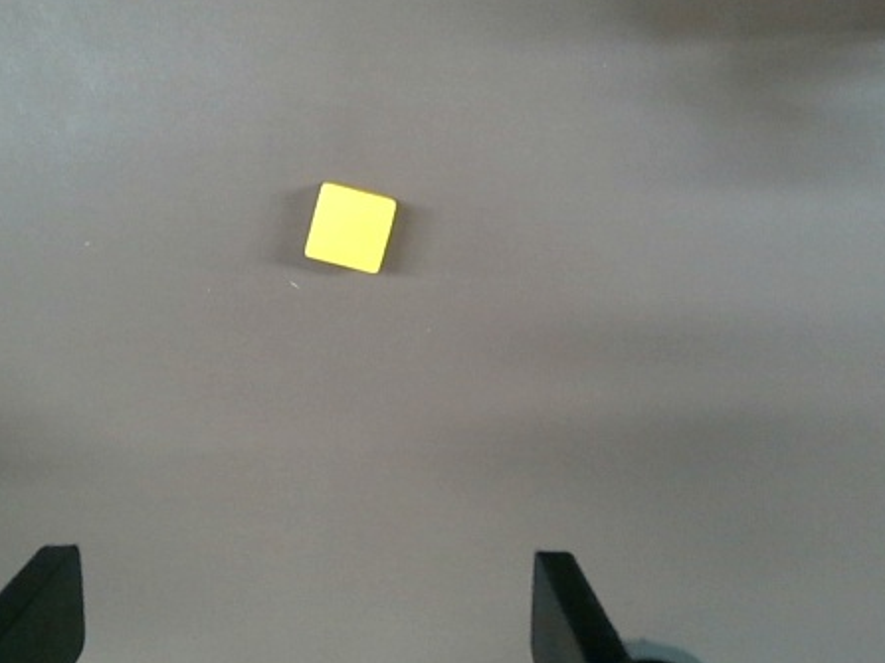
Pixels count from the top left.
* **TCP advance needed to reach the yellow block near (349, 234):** 34.3 cm
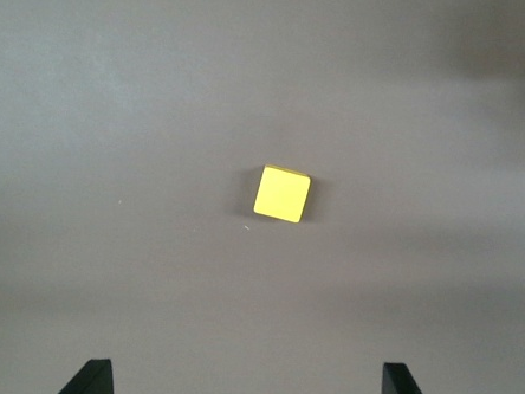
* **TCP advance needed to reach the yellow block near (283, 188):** 32.2 cm
